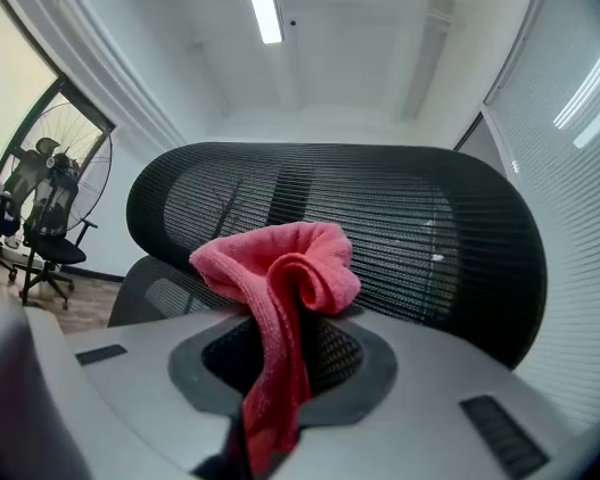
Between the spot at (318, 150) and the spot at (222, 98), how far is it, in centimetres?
322.6 centimetres.

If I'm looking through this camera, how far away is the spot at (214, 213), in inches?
6.2 inches.

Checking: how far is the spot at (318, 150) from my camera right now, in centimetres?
15.7 centimetres.

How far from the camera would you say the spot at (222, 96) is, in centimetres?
206.8 centimetres.

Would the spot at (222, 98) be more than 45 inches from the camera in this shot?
Yes.

